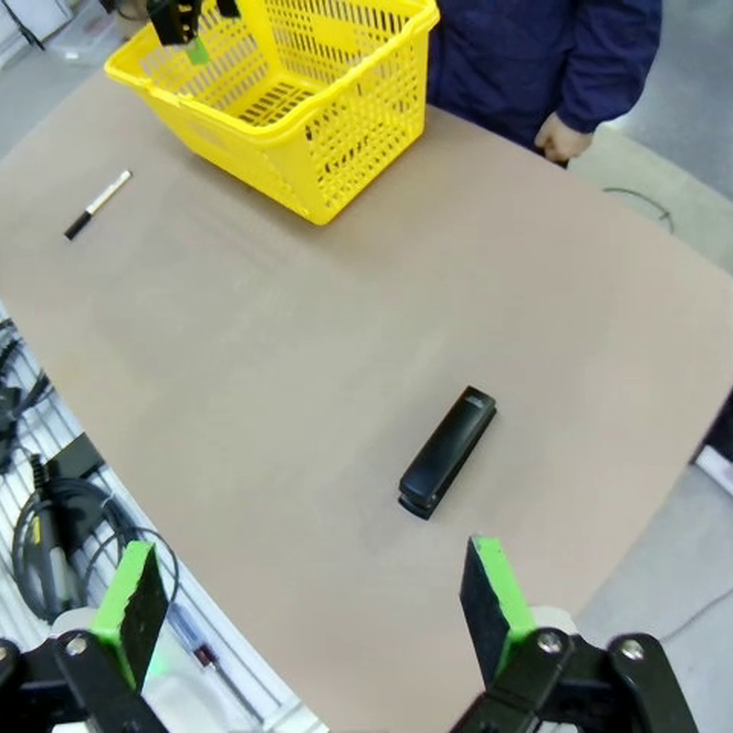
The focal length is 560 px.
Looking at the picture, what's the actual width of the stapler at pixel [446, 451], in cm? approximately 3.3 cm
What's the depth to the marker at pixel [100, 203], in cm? approximately 83.2 cm
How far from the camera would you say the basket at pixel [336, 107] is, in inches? approximately 18.9 in
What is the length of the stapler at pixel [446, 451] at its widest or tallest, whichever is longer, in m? approximately 0.117 m
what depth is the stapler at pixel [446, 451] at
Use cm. approximately 43.9 cm
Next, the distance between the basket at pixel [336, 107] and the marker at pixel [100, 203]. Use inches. approximately 19.7 in
